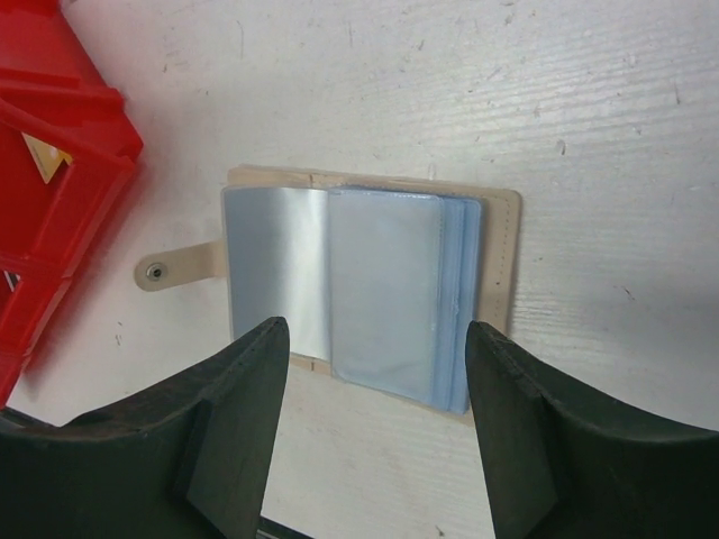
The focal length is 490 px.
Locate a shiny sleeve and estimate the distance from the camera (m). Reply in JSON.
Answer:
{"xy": [276, 264], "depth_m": 0.269}

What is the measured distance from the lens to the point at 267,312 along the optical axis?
28.0 cm

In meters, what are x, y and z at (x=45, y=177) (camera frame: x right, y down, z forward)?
(-0.228, -0.067, 0.365)

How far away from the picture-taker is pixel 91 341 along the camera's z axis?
0.411 meters

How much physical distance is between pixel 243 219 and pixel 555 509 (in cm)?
23.5

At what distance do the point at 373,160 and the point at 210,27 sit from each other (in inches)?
4.83

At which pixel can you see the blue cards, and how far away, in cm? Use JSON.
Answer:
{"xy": [389, 292], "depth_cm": 23.0}

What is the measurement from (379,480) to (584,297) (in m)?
0.150

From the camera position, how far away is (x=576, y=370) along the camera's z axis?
0.615 ft

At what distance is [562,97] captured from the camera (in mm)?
171

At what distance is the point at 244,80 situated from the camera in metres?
0.255

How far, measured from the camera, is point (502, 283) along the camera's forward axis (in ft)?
0.650

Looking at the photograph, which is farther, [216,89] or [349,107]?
[216,89]

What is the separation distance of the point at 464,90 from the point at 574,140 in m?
0.047

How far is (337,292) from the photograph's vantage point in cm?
24.8

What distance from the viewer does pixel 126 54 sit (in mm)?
306

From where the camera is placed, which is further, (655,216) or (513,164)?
(513,164)

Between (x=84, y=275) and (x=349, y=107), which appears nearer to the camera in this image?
(x=349, y=107)

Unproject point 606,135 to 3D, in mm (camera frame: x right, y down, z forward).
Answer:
(86, -47, 165)
